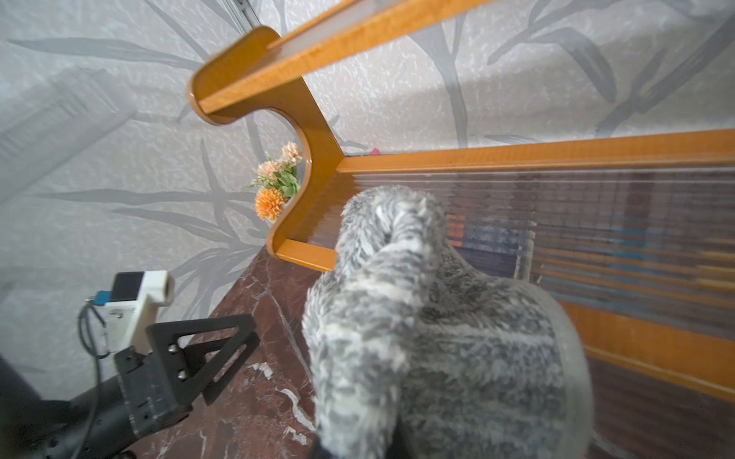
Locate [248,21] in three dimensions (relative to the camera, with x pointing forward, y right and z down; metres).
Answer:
(0.540, -0.234, -0.410)

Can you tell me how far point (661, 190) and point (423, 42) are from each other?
38.9cm

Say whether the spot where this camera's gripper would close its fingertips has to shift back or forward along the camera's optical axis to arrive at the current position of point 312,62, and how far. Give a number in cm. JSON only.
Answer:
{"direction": "forward", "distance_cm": 3.2}

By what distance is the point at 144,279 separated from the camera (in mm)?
268

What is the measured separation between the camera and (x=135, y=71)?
0.448 meters

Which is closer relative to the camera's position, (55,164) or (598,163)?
(598,163)

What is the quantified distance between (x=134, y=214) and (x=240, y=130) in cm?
26.0

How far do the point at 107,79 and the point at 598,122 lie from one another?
0.770 m

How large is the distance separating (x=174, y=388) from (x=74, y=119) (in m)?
0.464

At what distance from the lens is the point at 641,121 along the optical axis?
0.349 meters

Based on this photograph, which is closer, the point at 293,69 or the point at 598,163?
the point at 293,69

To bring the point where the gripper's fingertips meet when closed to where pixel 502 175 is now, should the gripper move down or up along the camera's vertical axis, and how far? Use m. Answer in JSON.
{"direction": "up", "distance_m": 0.092}

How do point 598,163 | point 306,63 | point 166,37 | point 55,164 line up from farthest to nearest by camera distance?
point 166,37 → point 55,164 → point 598,163 → point 306,63

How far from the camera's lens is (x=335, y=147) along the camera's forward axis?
32.0 cm

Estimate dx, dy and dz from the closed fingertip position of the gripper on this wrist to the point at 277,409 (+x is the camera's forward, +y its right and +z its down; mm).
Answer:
(244, -109, 169)

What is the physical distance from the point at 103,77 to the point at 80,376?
48.2 centimetres

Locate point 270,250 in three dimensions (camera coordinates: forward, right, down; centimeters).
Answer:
(27.5, -9.5, 2.0)

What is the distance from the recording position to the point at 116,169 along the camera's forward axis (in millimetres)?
450

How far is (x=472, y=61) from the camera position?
0.407 meters

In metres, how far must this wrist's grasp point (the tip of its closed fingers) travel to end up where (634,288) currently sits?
0.142

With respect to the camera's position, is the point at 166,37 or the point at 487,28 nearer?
the point at 487,28

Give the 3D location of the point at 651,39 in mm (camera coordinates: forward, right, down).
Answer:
(298, 337, -206)

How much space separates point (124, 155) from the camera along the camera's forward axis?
45.3 cm

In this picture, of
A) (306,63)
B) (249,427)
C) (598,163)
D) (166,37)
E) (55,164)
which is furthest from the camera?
(166,37)

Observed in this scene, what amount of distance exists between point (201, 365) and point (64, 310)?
41.3 centimetres

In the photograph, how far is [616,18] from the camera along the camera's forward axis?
0.301 meters

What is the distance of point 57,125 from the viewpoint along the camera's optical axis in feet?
1.289
